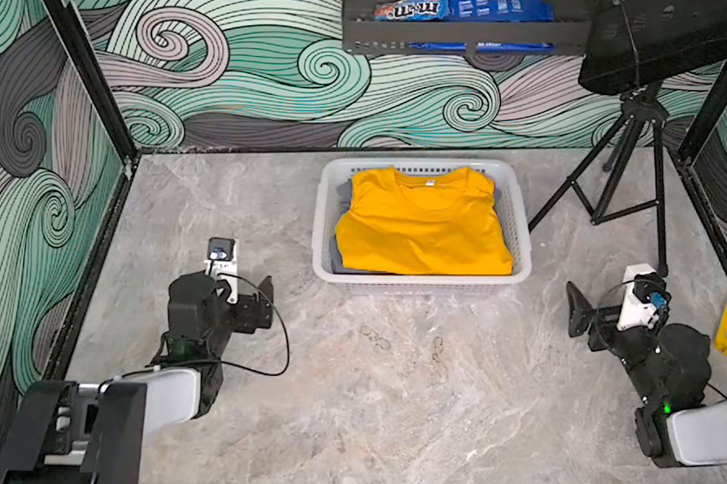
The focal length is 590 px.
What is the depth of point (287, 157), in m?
1.234
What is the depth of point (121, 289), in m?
1.028
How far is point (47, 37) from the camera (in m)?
0.998
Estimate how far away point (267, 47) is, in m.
1.093
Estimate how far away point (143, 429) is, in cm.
49.5
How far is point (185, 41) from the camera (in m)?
1.083
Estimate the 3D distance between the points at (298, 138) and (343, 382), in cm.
55.1
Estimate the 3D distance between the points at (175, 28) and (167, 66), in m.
0.092
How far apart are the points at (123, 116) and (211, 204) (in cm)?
27.6
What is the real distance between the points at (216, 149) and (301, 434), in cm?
65.0
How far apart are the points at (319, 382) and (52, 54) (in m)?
0.713
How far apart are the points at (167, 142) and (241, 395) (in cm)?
61.2
